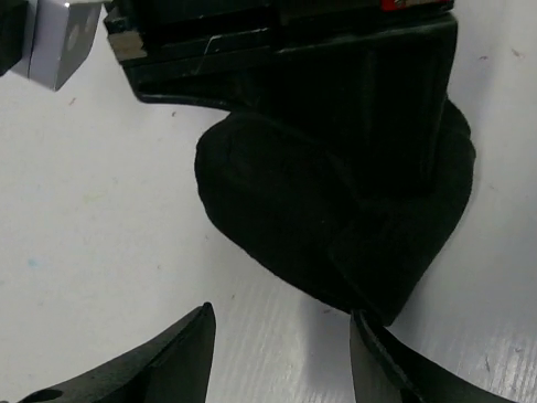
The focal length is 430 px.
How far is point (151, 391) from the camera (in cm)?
8.7
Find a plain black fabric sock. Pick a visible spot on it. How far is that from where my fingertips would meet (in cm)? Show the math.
Where the fingertips would meet: pixel (281, 318), depth ≈ 14.9 cm
Plain black fabric sock: pixel (276, 192), depth ≈ 20.8 cm
Ahead = object depth - fingertip depth = 20.8 - 14.9 = 5.9 cm
Right of the fingertips ≈ -0.5 cm
Down from the fingertips ≈ -5.3 cm
Total distance = sqrt(ahead^2 + right^2 + down^2) = sqrt(5.9^2 + (-0.5)^2 + (-5.3)^2) = 7.9 cm
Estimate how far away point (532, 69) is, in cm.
19.6
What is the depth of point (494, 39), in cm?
20.1
